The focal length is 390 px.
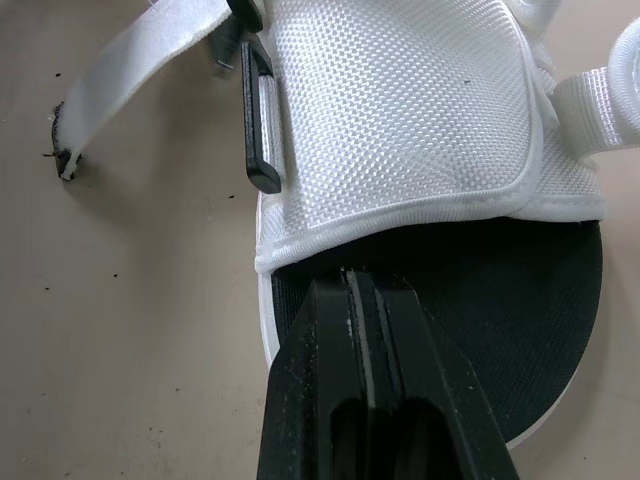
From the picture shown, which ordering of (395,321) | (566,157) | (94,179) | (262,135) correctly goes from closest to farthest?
(395,321) → (262,135) → (566,157) → (94,179)

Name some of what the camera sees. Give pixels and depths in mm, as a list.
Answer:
- black footbed (540, 320): 109 mm

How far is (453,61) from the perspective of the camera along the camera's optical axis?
0.341 ft

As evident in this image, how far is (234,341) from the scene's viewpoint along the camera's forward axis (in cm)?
11.8

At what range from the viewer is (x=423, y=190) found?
88mm

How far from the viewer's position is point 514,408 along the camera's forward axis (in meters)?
0.10

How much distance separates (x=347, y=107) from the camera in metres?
0.10

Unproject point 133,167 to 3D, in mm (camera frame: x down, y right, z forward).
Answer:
(-28, -70, 145)

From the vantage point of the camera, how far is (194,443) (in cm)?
10.5

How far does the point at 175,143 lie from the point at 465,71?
107 millimetres

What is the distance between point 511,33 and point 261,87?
3.17 inches

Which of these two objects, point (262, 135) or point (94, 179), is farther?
point (94, 179)

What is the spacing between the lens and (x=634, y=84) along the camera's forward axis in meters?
0.10

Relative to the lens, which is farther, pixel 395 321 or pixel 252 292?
pixel 252 292

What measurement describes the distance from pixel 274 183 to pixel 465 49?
68 mm

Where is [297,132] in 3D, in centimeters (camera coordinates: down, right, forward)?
(-2.8, -0.6, 9.8)

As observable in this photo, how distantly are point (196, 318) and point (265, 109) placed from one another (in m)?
0.07

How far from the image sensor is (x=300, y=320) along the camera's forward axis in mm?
70
